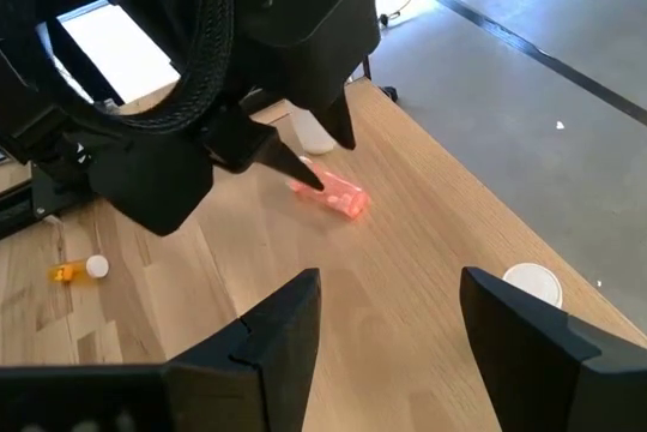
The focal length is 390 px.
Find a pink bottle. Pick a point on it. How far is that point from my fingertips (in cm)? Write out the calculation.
Where the fingertips would meet: pixel (398, 282), depth: about 10.9 cm
Pink bottle: pixel (343, 197), depth: about 29.8 cm
Forward = object depth - fingertip depth = 29.8 - 10.9 = 18.9 cm
Right of the fingertips: about -2.4 cm
Down from the fingertips: about -3.3 cm
Distance = sqrt(forward^2 + right^2 + down^2) = sqrt(18.9^2 + (-2.4)^2 + (-3.3)^2) = 19.3 cm
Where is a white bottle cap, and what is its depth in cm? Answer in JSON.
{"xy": [526, 275], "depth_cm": 18.1}
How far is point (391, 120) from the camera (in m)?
0.339
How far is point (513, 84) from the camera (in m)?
1.757
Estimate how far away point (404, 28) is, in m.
2.142
